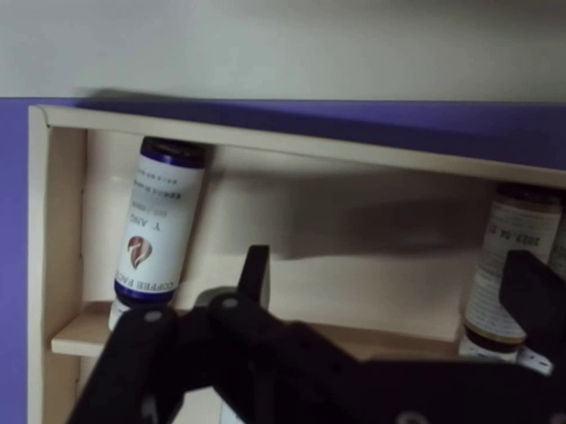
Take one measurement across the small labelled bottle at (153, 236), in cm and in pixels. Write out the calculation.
Physical size ≈ 2.3 cm
Endpoints: (124, 230), (186, 243)
Apparent size = √((186 − 124)² + (243 − 230)²) = 63 px
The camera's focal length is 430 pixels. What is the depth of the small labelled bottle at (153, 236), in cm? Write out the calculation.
Distance from the camera = focal length × physical size ÷ apparent size = 430 × 2.3 ÷ 63 = 15.7 cm
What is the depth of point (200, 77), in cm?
17.1
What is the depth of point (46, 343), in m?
0.166
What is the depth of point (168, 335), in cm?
10.1
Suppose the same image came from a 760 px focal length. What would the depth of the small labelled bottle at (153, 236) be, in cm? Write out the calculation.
Distance from the camera = focal length × physical size ÷ apparent size = 760 × 2.3 ÷ 63 = 27.7 cm
